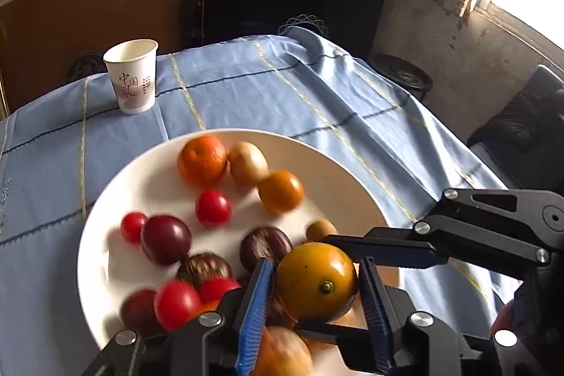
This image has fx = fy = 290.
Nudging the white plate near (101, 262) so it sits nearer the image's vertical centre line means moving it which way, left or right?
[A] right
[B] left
A
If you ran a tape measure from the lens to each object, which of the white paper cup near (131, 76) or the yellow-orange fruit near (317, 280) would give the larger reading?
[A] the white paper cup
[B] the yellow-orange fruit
A
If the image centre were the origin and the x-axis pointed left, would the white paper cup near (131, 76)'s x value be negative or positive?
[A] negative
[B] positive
B
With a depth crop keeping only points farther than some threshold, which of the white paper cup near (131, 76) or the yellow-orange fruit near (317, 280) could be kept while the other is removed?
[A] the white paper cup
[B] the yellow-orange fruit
A
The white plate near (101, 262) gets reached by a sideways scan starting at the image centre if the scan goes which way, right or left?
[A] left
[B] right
A
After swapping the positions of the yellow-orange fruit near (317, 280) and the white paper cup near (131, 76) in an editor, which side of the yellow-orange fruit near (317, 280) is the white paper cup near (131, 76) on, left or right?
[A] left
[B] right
B
